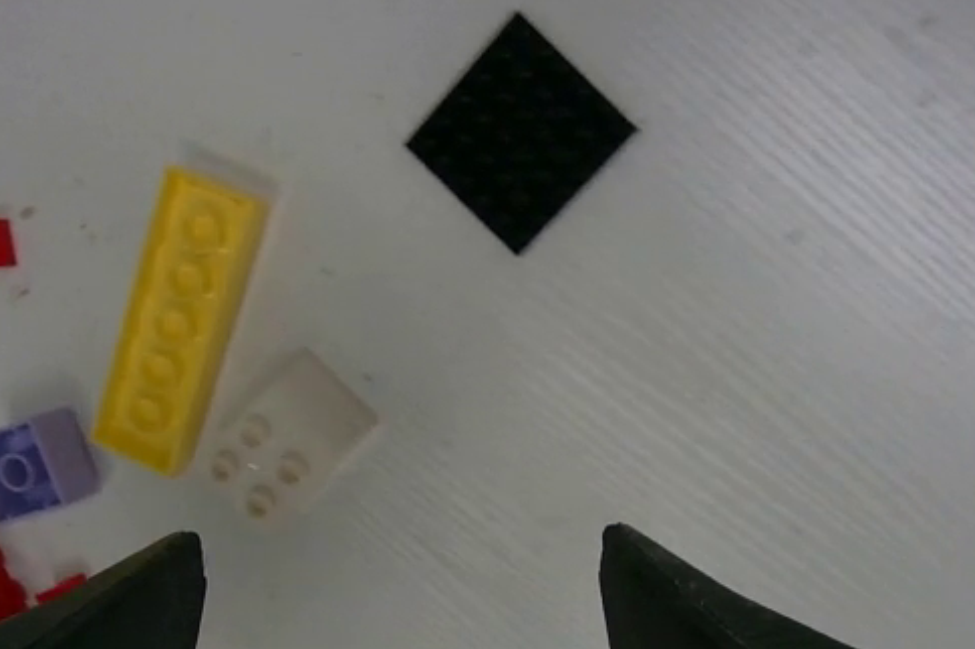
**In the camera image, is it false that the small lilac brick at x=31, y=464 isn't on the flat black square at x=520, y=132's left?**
yes

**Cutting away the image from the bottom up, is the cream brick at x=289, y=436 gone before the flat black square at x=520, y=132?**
yes

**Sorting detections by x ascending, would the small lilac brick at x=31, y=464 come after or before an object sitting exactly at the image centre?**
before

